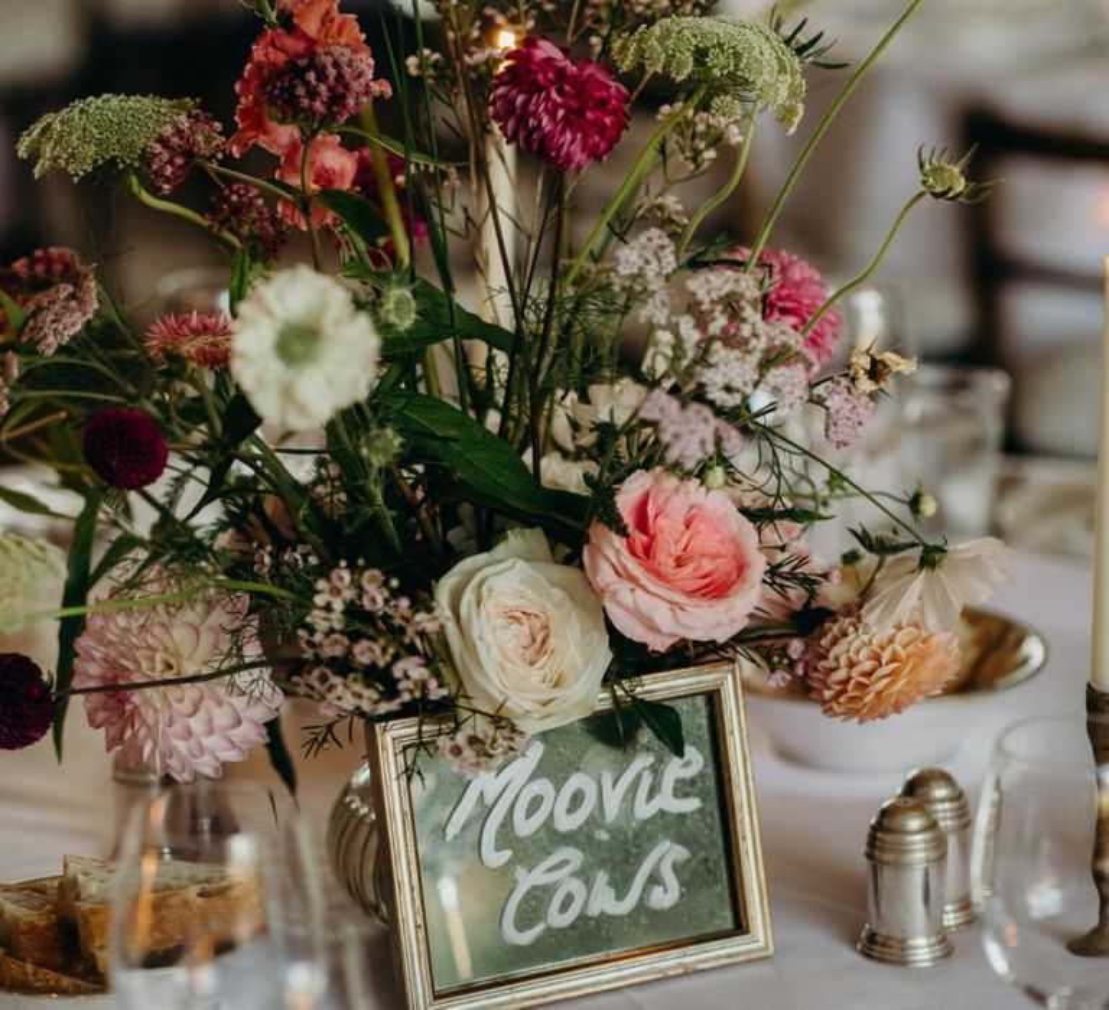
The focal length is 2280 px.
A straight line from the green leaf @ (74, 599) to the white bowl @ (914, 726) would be 50.0 cm long.
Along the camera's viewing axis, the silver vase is 115.2 cm out.
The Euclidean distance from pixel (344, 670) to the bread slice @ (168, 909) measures 18.2 cm.
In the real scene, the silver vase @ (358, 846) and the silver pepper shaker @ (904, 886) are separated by 27.3 cm, point to point.
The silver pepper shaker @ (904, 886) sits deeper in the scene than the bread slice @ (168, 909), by 21.4 cm.
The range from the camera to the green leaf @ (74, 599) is 106.9 cm.
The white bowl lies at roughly 130.9 cm from the camera.
